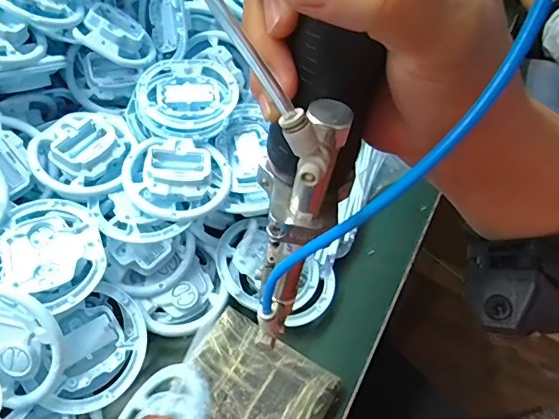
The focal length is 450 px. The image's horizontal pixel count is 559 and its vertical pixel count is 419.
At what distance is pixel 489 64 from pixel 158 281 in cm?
36.3

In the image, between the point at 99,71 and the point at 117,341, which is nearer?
the point at 117,341

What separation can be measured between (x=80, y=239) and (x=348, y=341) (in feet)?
0.90

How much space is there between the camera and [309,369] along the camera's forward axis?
41.7 cm

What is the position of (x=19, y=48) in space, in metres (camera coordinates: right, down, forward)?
(-0.249, -0.154, 0.402)

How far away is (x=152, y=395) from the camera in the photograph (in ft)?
1.22

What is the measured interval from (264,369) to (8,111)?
35.9 centimetres

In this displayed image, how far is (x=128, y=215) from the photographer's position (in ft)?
1.32

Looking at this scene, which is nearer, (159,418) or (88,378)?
(159,418)

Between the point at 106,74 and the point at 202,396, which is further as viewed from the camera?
the point at 106,74

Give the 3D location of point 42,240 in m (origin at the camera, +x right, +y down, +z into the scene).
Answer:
(-0.208, 0.027, 0.379)

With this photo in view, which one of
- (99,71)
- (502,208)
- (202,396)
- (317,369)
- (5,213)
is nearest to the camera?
(502,208)

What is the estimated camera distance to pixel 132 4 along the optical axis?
0.53 m

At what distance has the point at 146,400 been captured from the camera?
0.37 m

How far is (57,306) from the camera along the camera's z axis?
345 mm

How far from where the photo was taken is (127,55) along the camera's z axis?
485 mm

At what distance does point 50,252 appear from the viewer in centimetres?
37.2

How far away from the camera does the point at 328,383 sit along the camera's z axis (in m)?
0.41

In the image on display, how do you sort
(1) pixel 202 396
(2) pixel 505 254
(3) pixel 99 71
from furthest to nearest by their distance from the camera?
(3) pixel 99 71, (1) pixel 202 396, (2) pixel 505 254

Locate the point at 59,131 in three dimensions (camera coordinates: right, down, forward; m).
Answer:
(-0.212, -0.075, 0.414)

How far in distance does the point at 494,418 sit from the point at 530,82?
718 millimetres

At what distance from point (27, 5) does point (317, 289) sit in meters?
0.40
